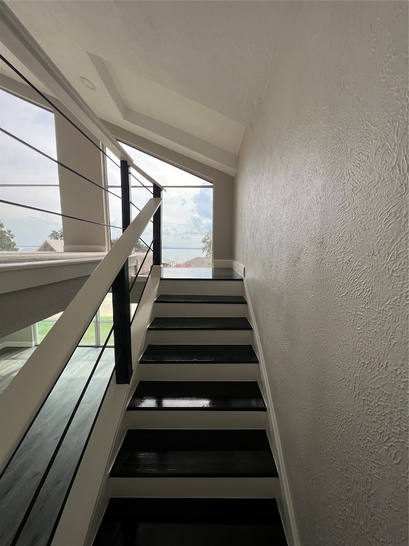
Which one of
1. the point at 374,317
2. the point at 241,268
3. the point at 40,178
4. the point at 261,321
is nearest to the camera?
the point at 374,317

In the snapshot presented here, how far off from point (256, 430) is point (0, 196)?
5211 millimetres

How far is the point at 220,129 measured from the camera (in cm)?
304

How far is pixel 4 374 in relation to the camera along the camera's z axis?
5938mm

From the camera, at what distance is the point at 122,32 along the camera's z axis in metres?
1.91

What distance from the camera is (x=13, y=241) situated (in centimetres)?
451

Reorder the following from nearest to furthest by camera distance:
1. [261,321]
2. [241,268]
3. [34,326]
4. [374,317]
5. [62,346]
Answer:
[374,317] < [62,346] < [261,321] < [241,268] < [34,326]

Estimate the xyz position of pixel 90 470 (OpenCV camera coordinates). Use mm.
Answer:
(-490, 848, 1151)

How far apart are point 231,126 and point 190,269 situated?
5.61 feet

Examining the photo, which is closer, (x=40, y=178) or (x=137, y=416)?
(x=137, y=416)

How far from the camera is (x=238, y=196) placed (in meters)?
3.59

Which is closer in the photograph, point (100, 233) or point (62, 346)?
point (62, 346)

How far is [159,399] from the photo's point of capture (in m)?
1.52

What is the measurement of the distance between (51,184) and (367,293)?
5.53 m

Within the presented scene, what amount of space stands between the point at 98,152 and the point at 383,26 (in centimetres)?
531

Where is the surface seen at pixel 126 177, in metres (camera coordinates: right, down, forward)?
(-0.47, -0.58, 1.63)

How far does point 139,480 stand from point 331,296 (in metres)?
1.18

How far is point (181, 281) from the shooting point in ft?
8.06

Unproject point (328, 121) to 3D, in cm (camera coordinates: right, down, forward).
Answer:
(37, -45, 79)

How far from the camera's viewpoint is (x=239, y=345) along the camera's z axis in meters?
1.91

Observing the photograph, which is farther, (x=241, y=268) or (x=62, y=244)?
(x=62, y=244)

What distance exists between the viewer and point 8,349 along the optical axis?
24.7ft

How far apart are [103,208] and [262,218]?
403cm
